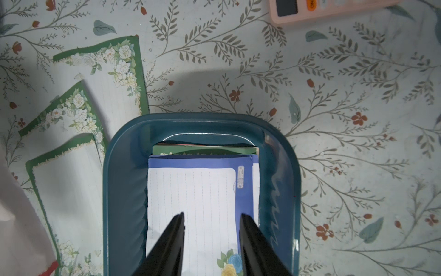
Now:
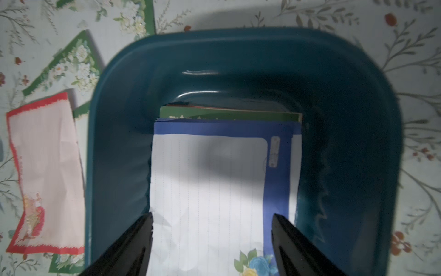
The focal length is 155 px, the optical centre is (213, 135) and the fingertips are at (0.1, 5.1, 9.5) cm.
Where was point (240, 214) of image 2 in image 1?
[219, 224]
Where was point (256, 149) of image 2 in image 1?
[227, 176]
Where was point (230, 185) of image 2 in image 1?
[211, 203]
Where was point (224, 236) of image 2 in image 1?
[208, 242]
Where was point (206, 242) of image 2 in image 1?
[195, 249]
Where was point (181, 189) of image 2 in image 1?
[173, 210]
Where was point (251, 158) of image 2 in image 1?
[225, 183]
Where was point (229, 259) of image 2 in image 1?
[213, 259]
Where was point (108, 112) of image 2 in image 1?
[116, 163]
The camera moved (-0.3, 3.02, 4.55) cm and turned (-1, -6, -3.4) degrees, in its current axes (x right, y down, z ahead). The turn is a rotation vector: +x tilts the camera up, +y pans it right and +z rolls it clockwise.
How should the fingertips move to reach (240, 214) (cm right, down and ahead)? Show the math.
Match in image 1: (219, 224)
Lens distortion: small
Without the rotation = (219, 224) rotated by (1, 6, 3.4) degrees = (230, 222)
Shift in x = 230 - 240 = -10 px
Pixels from centre = 230 - 213 = 17 px
Depth = (focal length * move right - pixels from centre * move ahead) / shift = (155 * (-0.3) - 17 * 4.55) / (-10) = (-46.5 - 77.35) / (-10) = -123.85 / (-10) = 12.4 cm
Right of the camera: about 2.2 cm
Down from the camera: about 5.9 cm
From the fingertips = (right, down, depth) - fingertips = (2.2, 5.9, 12.4) - (0.1, 5.1, 9.5) = (2.1, 0.8, 2.9) cm
Between the fingers? no
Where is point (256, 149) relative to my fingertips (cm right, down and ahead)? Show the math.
Match in image 1: (227, 176)
Lens distortion: small, but non-square pixels can throw off triangulation
Estimated depth: about 12.7 cm
Right of the camera = (x - centre x) * depth / focal length = (256 - 213) * 12.7 / 155 = 3.5 cm
Down from the camera = (y - centre y) * depth / focal length = (149 - 135) * 12.7 / 155 = 1.1 cm
From the fingertips = (right, down, depth) - fingertips = (3.5, 1.1, 12.7) - (0.1, 5.1, 9.5) = (3.4, -4.0, 3.2) cm
Between the fingers? no
